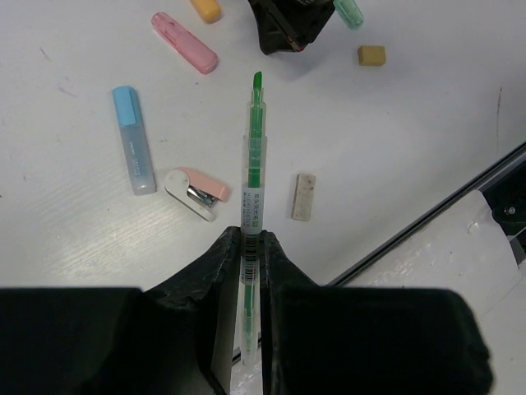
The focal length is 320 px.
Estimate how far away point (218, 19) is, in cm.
38.2
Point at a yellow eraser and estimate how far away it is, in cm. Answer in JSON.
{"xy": [371, 55], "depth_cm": 41.0}
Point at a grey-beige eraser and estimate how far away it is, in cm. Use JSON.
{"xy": [306, 181], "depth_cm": 37.7}
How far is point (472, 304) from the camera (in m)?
0.42
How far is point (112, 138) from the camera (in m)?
0.34
